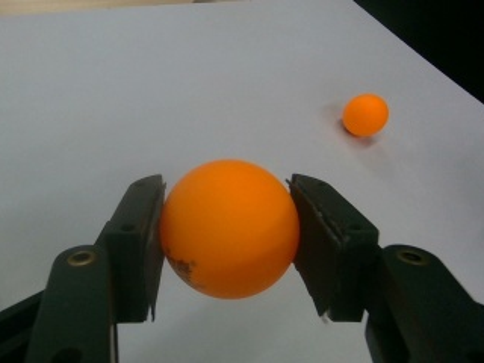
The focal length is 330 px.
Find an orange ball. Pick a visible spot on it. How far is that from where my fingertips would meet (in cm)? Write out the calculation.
Where the fingertips would meet: at (223, 203), depth ≈ 11.4 cm
Orange ball: at (229, 223), depth ≈ 7.5 cm
Ahead = object depth - fingertip depth = 7.5 - 11.4 = -3.9 cm
Right of the fingertips ≈ -0.2 cm
Down from the fingertips ≈ 0.2 cm
Total distance = sqrt(ahead^2 + right^2 + down^2) = sqrt((-3.9)^2 + (-0.2)^2 + 0.2^2) = 3.9 cm
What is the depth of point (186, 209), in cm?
8.1
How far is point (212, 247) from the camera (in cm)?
7.8
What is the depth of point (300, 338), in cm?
20.0
